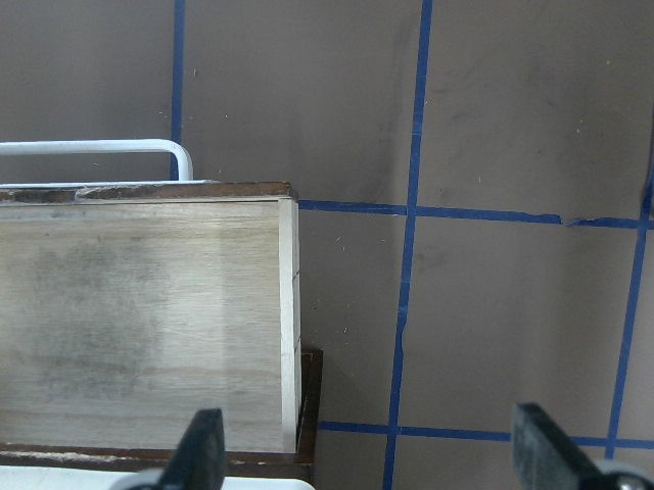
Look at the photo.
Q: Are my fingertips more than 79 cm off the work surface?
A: nope
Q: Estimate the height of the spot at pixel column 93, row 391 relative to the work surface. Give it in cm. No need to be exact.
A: 13 cm
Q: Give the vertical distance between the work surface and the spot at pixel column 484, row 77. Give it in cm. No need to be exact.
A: 0 cm
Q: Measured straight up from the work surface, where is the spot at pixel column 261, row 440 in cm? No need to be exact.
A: 13 cm
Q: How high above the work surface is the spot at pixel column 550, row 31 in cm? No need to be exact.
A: 0 cm
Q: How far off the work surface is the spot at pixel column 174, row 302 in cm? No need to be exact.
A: 12 cm
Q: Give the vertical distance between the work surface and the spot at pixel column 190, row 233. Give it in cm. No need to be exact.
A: 12 cm
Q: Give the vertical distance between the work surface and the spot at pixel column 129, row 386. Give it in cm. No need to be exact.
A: 13 cm
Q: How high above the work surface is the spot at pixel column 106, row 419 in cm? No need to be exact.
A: 13 cm
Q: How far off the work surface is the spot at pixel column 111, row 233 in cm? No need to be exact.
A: 12 cm
